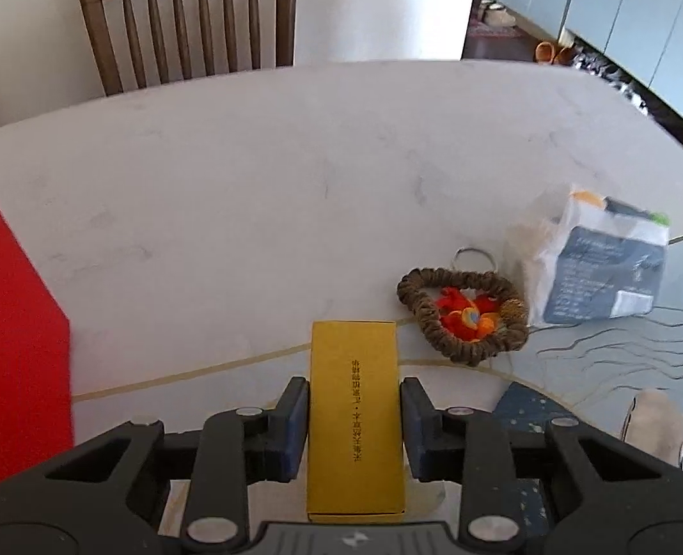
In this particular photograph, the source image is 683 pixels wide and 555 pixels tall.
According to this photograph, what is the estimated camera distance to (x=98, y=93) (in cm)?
97.9

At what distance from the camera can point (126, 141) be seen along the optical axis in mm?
355

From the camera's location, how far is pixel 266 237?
297 mm

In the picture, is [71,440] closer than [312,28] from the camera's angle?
Yes

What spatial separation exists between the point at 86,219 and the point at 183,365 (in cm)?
14.3

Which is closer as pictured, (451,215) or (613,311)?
(613,311)

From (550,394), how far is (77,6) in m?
1.101

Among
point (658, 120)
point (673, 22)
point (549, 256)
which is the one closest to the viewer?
point (549, 256)

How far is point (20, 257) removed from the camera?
0.189m

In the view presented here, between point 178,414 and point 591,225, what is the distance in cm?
23.9

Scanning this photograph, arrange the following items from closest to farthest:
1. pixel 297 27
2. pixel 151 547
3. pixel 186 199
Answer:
1. pixel 151 547
2. pixel 186 199
3. pixel 297 27

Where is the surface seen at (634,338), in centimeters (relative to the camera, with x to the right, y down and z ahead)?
(18.4, 3.9, 26.0)

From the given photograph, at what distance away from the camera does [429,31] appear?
1.173 meters

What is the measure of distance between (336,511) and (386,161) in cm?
27.6

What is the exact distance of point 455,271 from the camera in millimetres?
269

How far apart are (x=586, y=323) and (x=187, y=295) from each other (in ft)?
0.784

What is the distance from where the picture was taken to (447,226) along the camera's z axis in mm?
310

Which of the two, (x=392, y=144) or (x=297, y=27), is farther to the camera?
(x=297, y=27)

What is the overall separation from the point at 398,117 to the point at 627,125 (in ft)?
0.856

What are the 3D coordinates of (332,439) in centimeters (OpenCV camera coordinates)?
(-0.3, 4.9, 13.9)

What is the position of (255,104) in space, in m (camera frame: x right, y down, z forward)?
(-0.075, -0.149, 0.391)

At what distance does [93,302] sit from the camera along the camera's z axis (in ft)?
0.849

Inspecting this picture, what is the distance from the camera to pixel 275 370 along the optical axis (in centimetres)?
24.0
